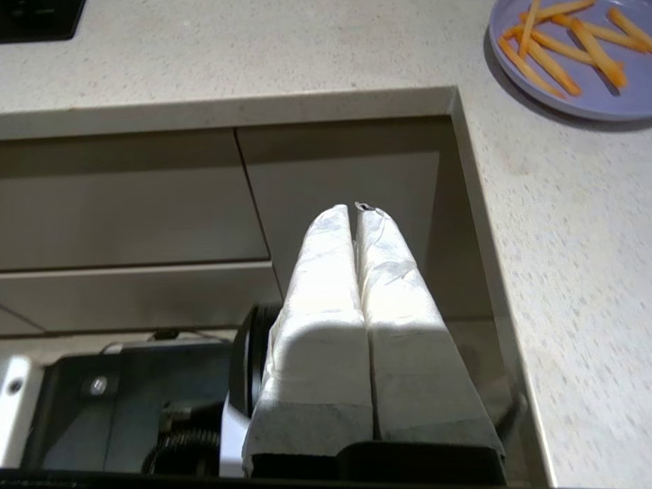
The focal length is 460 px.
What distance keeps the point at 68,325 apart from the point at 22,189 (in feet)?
1.907

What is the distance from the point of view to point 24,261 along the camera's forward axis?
29.64 inches

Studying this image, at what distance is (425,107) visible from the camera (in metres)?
0.461

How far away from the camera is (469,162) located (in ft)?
1.385

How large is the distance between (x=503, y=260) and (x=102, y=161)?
1.475 ft

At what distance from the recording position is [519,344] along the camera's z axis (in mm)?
332

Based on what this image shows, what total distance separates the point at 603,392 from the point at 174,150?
1.517ft

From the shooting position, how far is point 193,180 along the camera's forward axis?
57.5 centimetres

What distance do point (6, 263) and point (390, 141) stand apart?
2.224ft

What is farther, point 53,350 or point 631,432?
point 53,350

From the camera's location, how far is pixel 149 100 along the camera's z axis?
1.446 feet

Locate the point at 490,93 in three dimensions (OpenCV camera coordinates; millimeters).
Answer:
(154, -143, 439)

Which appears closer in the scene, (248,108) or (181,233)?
(248,108)

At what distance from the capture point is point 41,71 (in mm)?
470

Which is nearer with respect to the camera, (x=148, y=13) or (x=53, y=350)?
(x=148, y=13)

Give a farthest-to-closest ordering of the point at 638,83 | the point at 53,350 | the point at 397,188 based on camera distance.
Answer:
1. the point at 53,350
2. the point at 397,188
3. the point at 638,83

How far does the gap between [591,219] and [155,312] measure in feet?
2.844

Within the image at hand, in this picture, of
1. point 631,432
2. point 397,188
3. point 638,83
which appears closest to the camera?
point 631,432

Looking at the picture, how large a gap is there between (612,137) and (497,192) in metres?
0.122

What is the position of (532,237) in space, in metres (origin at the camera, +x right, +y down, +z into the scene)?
(0.164, -0.006, 0.373)

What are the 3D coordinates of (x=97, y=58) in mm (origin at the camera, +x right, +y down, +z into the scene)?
(-241, -196, 472)

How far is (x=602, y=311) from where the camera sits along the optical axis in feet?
1.124

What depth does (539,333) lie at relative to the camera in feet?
1.102
